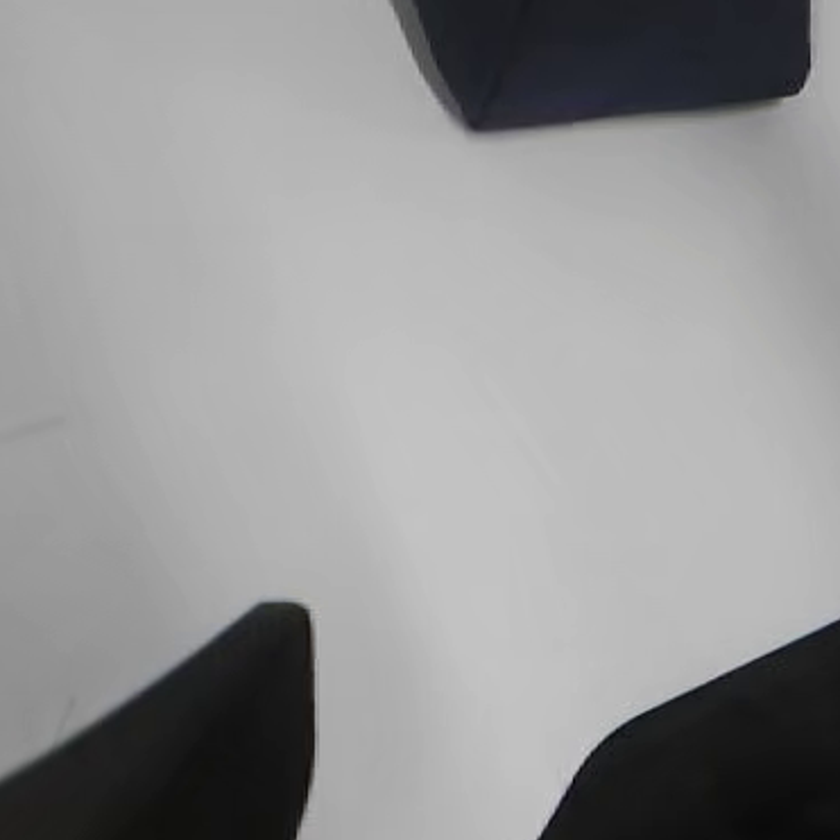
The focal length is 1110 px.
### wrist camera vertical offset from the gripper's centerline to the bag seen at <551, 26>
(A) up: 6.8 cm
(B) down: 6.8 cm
A

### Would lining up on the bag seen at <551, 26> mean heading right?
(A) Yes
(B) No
B

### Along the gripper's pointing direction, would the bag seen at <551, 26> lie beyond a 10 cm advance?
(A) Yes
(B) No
A

